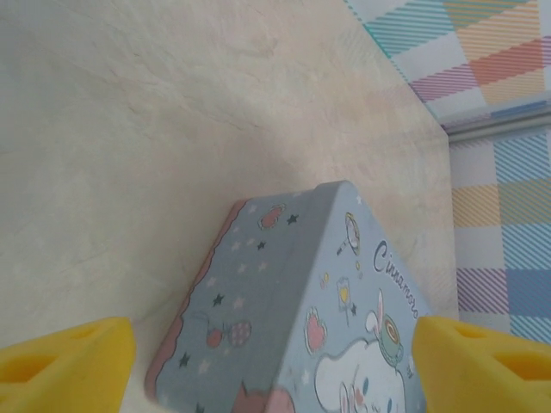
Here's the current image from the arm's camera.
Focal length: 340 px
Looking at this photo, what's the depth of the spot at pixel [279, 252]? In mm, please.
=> Estimated at 159 mm.
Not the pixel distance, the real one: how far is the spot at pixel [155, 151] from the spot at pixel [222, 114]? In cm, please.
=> Looks like 5.7 cm.
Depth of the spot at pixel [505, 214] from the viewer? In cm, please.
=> Around 68.1 cm.
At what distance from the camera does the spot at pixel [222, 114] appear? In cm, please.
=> Roughly 21.4 cm.
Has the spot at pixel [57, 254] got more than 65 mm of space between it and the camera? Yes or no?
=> Yes
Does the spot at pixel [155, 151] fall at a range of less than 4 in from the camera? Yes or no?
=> No
